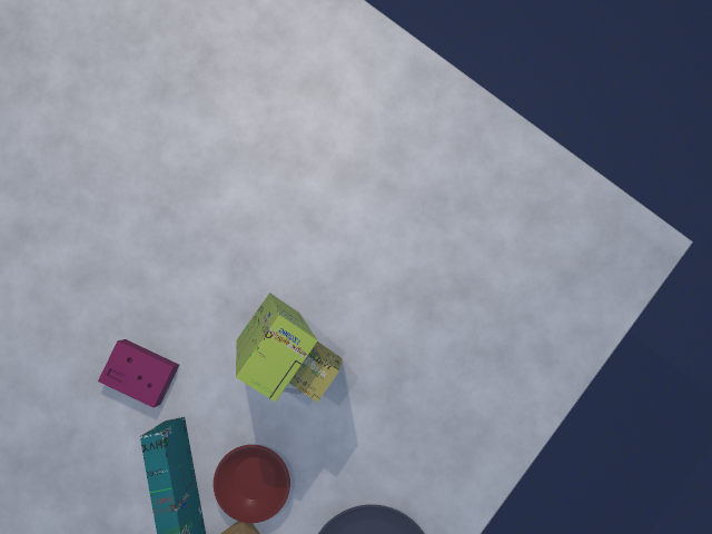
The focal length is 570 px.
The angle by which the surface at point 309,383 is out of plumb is 90 degrees.
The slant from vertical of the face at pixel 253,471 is 90 degrees.
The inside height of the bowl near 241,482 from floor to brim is 2 cm.
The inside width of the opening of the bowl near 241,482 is 9 cm.
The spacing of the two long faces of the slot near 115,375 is 1 cm.
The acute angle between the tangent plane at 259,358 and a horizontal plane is 14 degrees.
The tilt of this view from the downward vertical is 3 degrees.
